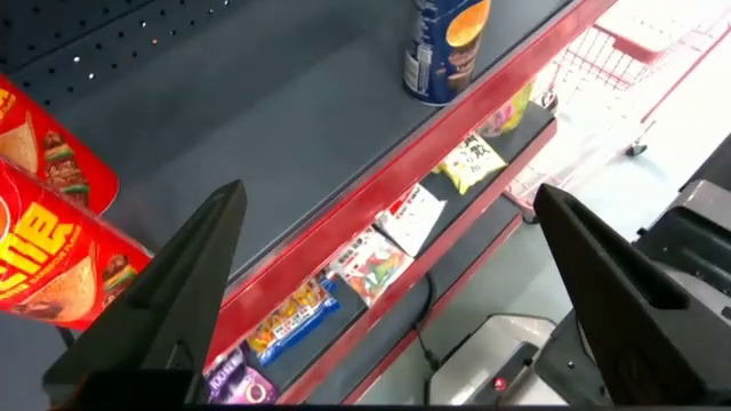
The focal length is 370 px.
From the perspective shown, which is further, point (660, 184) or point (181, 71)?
point (660, 184)

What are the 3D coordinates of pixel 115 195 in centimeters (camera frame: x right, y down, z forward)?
(-22.3, -1.3, 33.5)

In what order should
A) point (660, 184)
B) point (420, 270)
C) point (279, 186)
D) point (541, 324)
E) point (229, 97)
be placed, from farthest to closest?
1. point (660, 184)
2. point (541, 324)
3. point (420, 270)
4. point (229, 97)
5. point (279, 186)

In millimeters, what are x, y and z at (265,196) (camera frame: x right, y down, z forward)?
(-85, -11, 325)

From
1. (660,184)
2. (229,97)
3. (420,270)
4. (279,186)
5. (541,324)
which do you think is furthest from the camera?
(660,184)

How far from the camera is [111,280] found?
213mm

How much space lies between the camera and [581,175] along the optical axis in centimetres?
132.7

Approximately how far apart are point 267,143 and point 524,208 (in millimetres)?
1053

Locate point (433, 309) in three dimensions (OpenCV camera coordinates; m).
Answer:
(0.203, 0.291, 1.085)

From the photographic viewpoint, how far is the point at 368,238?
701mm

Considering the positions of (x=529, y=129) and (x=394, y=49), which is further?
(x=529, y=129)

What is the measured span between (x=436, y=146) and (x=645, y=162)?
1466 millimetres

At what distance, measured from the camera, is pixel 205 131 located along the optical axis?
36.7cm

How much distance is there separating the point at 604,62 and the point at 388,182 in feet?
2.330

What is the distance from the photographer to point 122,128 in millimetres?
377

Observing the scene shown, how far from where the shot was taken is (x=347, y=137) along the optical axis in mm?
354

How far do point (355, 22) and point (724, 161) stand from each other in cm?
45.8

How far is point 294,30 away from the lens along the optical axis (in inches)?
17.08

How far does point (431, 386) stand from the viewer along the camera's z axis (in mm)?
880

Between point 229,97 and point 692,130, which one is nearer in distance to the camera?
point 229,97

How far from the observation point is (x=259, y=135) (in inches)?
14.22

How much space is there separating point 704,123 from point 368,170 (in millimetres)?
1843

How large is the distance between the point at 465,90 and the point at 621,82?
61.5cm
